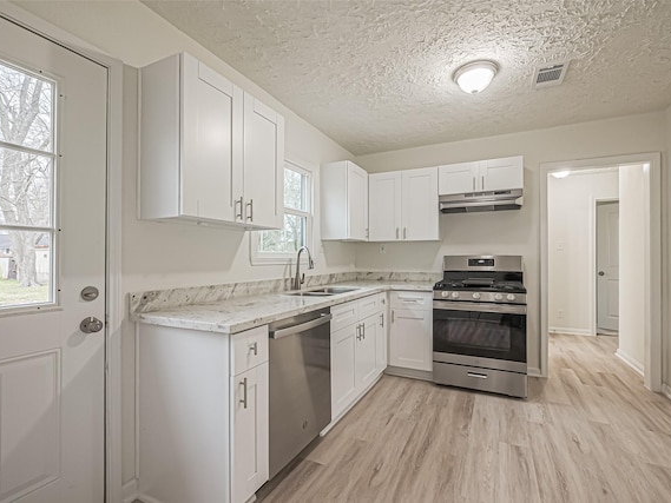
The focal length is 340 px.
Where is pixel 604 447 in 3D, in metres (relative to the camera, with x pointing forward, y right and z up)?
(2.09, 1.73, -1.26)

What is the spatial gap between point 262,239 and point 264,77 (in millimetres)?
1218

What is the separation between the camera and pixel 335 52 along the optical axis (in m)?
2.15

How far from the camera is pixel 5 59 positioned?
134cm

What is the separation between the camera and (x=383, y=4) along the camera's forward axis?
1730 mm

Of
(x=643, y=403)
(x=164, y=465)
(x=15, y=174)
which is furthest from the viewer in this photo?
(x=643, y=403)

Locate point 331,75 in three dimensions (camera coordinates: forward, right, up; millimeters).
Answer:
(2436, -23, 1275)

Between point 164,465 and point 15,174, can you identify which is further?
point 164,465

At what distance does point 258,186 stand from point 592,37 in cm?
220

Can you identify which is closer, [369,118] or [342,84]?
[342,84]

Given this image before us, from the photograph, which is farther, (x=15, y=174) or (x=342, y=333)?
(x=342, y=333)

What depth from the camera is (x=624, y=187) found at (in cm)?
377

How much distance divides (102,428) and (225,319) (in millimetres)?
815

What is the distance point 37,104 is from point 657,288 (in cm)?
449

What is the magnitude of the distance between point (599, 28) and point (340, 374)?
269 centimetres

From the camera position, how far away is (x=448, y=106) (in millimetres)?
2915

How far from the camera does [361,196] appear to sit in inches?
148

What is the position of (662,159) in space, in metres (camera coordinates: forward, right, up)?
(2.94, 2.97, 0.84)

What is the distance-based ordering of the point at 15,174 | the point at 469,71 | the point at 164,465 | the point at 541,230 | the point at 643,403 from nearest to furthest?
the point at 15,174 → the point at 164,465 → the point at 469,71 → the point at 643,403 → the point at 541,230

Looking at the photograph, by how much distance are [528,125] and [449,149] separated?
825 mm

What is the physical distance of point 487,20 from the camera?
5.99 ft

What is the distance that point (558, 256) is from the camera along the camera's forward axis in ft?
16.9

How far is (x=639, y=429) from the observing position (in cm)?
229
